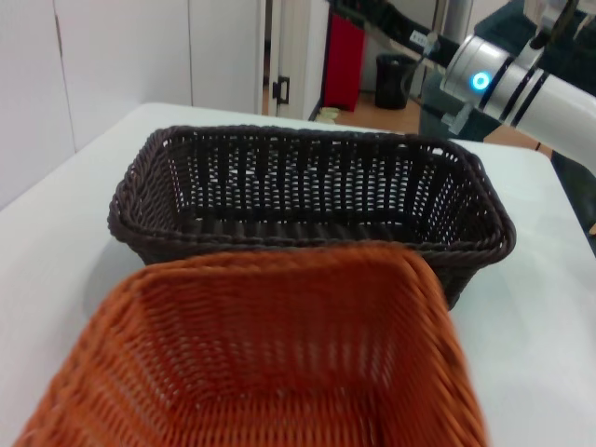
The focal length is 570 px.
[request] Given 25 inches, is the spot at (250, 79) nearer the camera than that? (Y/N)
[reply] N
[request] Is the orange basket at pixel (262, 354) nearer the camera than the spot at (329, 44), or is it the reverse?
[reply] The orange basket at pixel (262, 354)
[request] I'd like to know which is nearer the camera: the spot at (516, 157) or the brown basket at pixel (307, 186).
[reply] The brown basket at pixel (307, 186)
